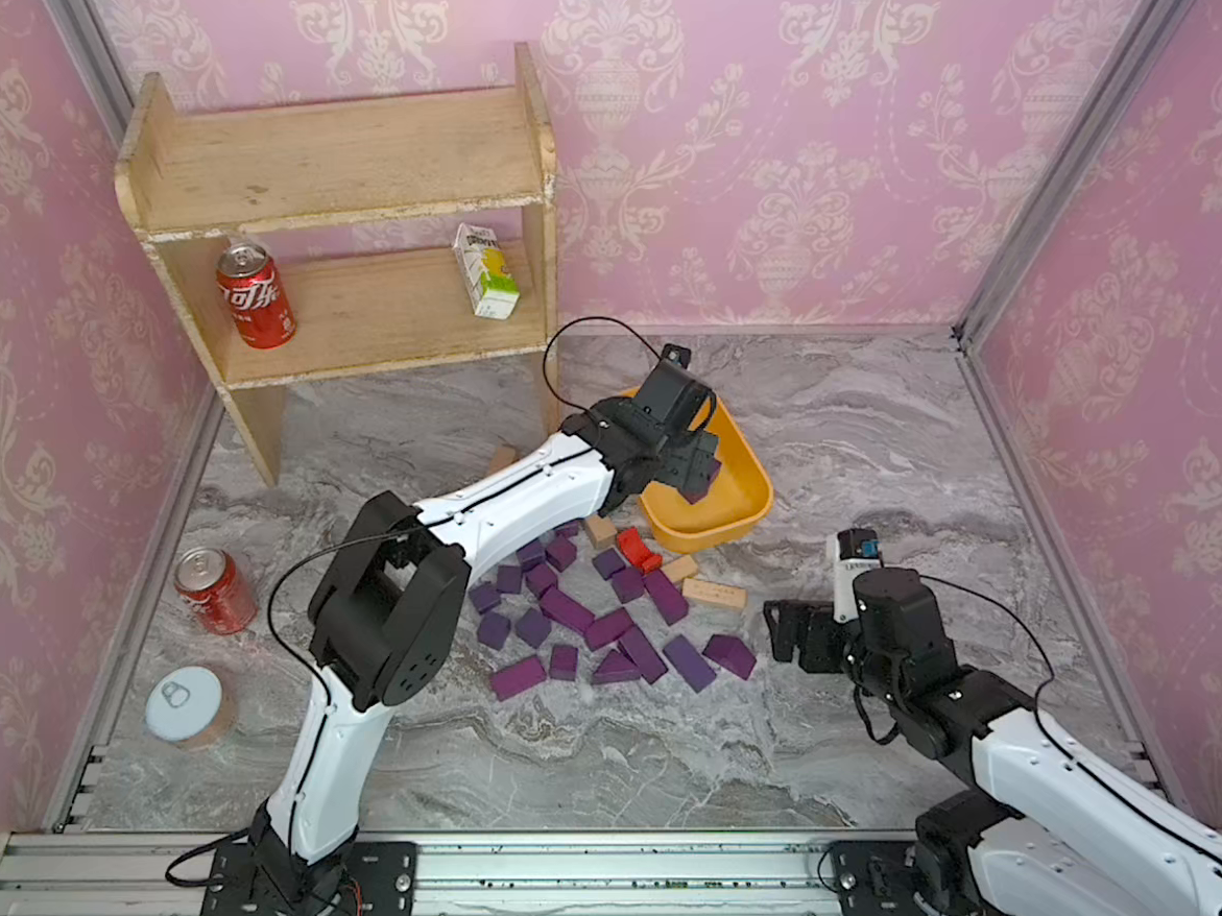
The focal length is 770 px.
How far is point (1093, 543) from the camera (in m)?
0.998
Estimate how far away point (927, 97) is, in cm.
95.9
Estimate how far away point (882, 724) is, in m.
0.853
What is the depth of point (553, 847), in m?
0.790
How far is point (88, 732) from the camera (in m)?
0.898
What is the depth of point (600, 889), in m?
0.768
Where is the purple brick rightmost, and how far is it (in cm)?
(731, 653), 88.0 cm
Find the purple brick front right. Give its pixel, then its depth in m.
(695, 670), 0.887 m
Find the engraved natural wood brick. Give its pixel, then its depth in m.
(693, 591), 0.941 m
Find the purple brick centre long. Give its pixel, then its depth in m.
(566, 611), 0.922 m
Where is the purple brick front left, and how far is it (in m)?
(506, 681), 0.881 m
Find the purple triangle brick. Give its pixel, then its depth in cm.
(615, 668), 87.1 cm
